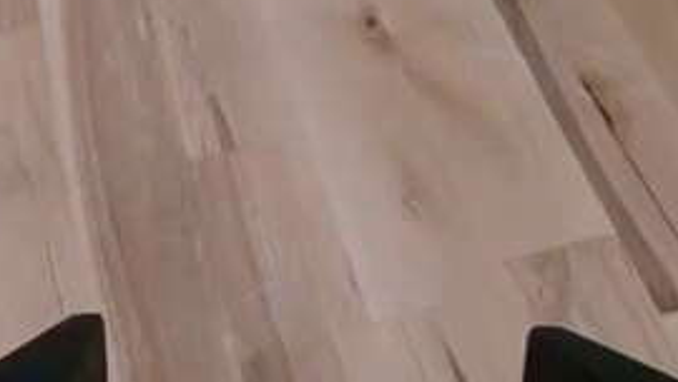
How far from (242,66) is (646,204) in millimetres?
155

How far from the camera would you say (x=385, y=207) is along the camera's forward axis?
0.943 ft

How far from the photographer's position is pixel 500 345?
0.864ft

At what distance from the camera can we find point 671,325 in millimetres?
271

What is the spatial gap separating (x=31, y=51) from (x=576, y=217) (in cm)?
21.5

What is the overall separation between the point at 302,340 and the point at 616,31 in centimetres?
18.0

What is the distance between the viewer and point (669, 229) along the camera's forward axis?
0.290 metres

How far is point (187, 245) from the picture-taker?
0.901 feet

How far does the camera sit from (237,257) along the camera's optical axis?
0.273 metres

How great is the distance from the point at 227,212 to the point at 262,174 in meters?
0.020

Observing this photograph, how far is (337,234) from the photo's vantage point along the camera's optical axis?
280 mm

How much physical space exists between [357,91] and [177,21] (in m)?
0.080

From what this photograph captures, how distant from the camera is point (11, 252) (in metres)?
0.268

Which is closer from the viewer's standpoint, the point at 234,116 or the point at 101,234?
the point at 101,234

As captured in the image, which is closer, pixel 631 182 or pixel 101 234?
pixel 101 234

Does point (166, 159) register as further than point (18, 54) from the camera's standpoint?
No

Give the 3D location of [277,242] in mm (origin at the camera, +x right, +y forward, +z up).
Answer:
(-22, 277, -18)

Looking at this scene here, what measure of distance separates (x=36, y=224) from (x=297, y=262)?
0.093m

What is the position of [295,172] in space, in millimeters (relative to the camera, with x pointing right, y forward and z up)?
(-17, 292, 7)

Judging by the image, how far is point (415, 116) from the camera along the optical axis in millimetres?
308

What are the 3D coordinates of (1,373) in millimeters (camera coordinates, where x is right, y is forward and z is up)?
(-36, 81, -19)
